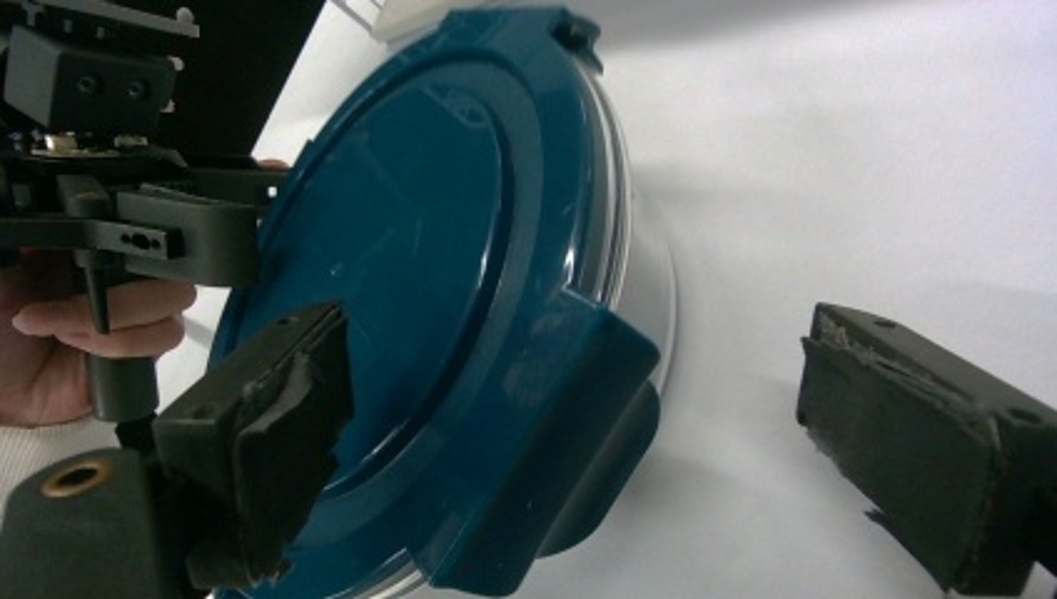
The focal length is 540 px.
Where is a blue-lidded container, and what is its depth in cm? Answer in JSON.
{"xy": [449, 220], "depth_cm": 11.3}
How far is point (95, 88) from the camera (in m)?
0.197
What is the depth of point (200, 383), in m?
0.067
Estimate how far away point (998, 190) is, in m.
0.112
